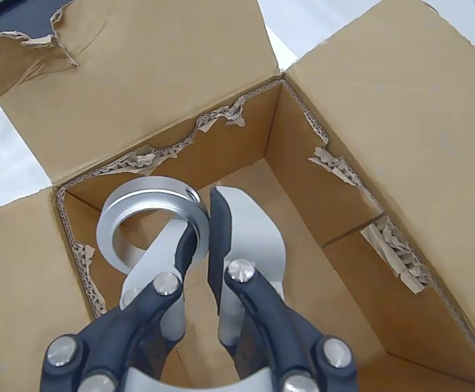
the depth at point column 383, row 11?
239 mm
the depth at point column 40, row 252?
208 mm
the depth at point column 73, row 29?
206 mm
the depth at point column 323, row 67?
246 mm
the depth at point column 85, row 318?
195 mm
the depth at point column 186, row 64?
235 mm
